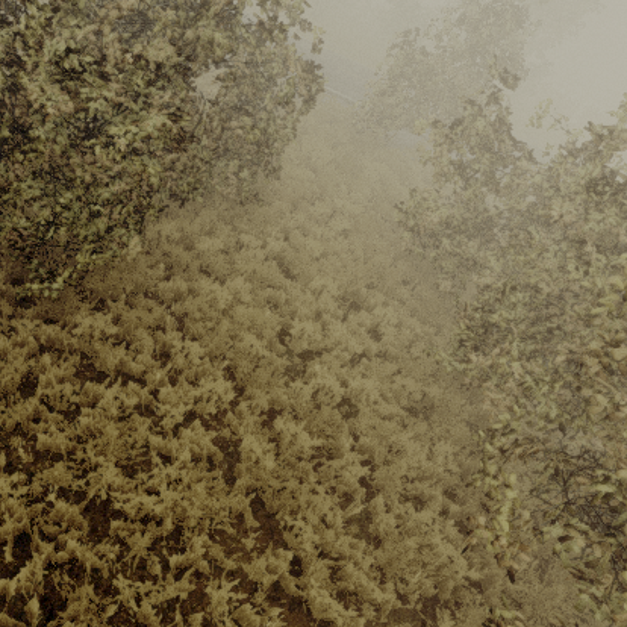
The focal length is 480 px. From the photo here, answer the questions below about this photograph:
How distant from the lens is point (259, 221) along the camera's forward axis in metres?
9.91

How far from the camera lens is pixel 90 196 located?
19.7ft

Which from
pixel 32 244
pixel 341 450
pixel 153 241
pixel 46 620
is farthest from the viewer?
pixel 153 241

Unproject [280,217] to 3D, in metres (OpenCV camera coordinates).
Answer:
(-0.81, -2.24, 11.23)

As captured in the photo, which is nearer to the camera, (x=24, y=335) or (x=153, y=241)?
(x=24, y=335)

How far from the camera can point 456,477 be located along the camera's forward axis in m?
7.46

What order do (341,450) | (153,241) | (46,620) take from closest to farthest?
(46,620)
(341,450)
(153,241)

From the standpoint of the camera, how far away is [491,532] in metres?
5.14

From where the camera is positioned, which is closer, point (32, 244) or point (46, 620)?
point (46, 620)

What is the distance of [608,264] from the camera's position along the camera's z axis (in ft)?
19.7

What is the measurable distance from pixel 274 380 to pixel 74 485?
3.27m

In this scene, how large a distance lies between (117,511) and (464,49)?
51.6ft

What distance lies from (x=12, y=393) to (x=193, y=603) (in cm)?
329

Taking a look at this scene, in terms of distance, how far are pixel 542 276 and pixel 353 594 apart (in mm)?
4846

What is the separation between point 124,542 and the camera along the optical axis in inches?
200

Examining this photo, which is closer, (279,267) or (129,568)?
(129,568)

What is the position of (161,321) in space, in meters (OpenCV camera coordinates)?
(-2.45, 0.13, 7.50)

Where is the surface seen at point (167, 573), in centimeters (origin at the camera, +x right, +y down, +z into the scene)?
(-157, 276, 504)

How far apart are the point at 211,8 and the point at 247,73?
4.03 feet

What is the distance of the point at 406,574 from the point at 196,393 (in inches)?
129

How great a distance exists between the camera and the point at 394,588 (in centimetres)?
571

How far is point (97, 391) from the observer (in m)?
5.97

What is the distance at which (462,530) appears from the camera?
7.08m
